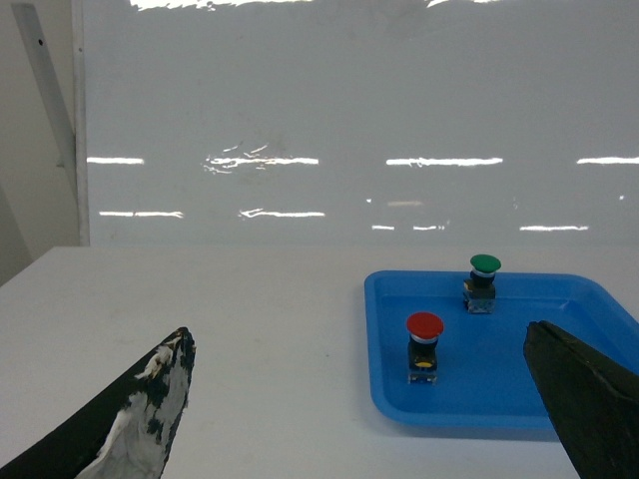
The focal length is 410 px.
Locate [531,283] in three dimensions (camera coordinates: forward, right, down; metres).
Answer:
(0.573, 0.290, 0.047)

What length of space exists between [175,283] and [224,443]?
30.9cm

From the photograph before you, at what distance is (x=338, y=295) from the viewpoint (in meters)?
0.591

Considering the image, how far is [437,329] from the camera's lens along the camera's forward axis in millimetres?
408

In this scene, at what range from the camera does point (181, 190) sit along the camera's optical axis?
0.735 metres

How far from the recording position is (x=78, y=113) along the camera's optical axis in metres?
0.720

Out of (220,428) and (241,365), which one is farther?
(241,365)

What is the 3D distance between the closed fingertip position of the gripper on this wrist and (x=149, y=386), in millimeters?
49

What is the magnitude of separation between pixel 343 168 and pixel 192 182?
27.6 cm

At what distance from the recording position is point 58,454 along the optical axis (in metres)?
0.061

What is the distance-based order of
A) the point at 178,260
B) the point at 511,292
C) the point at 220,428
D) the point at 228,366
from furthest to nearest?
1. the point at 178,260
2. the point at 511,292
3. the point at 228,366
4. the point at 220,428

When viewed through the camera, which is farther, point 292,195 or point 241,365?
point 292,195

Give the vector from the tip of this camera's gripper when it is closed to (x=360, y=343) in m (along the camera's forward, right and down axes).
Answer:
(0.400, 0.032, 0.093)

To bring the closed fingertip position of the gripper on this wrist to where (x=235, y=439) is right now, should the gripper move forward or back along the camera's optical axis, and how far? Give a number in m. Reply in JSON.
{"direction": "forward", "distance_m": 0.292}

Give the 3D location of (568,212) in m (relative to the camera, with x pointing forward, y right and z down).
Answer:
(0.726, 0.435, -0.070)

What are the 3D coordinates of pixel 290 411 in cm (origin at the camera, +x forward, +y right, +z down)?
(41.8, -3.9, 16.7)

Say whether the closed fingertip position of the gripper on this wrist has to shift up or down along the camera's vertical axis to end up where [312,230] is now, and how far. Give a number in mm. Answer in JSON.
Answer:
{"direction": "up", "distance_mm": 60}

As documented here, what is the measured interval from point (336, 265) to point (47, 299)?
0.437m

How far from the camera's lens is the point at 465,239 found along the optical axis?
2.401ft

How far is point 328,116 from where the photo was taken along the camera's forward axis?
713 mm

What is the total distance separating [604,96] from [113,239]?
913 mm

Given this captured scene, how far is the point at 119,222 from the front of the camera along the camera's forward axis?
74.1cm

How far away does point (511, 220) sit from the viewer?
72.8 centimetres

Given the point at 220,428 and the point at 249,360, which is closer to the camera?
the point at 220,428

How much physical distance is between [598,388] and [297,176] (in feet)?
2.223

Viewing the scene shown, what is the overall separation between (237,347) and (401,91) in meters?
0.508

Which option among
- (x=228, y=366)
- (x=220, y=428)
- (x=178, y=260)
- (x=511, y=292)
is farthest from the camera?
(x=178, y=260)
